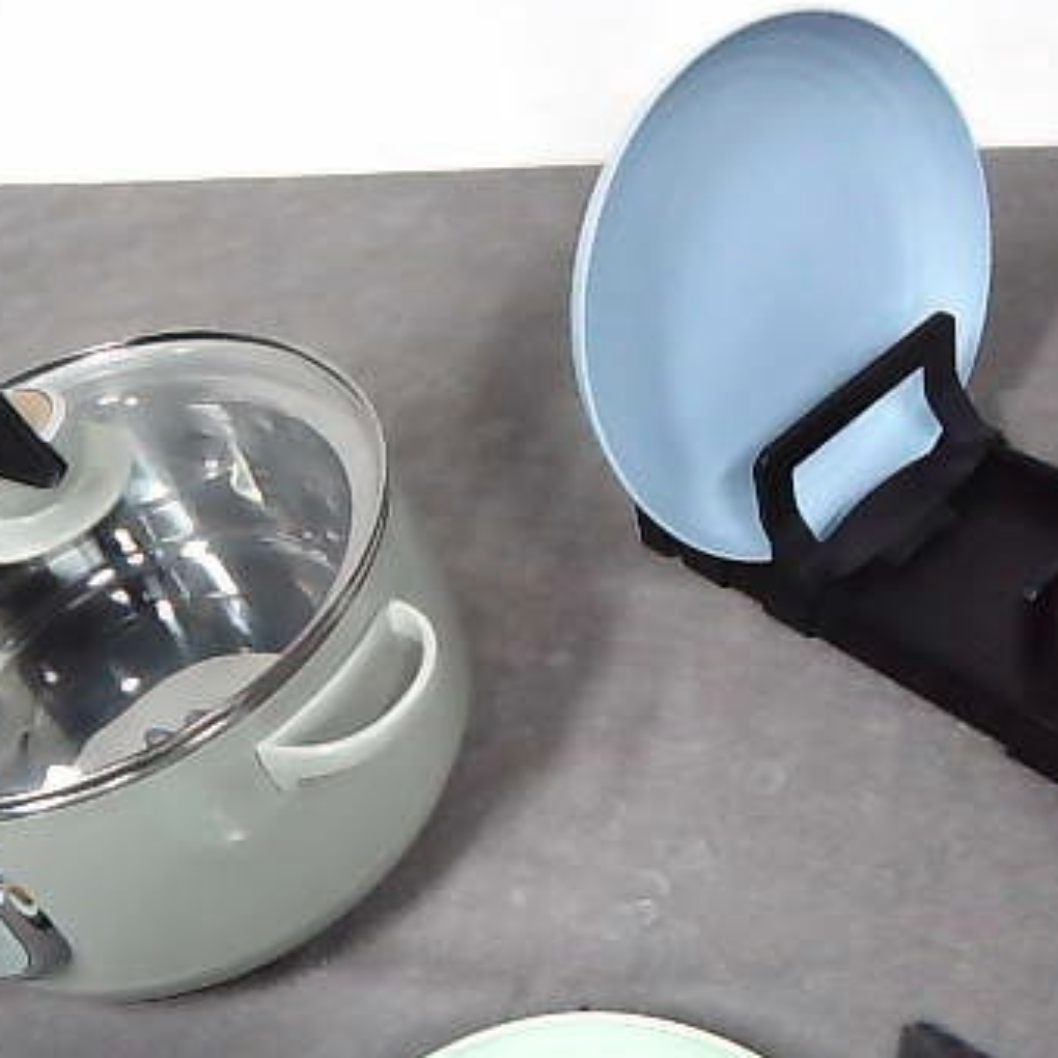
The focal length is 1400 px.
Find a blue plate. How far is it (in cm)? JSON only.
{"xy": [791, 210], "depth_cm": 54.6}
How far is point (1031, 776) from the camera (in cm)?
49.9
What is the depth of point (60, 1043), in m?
0.541
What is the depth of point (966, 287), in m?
0.566
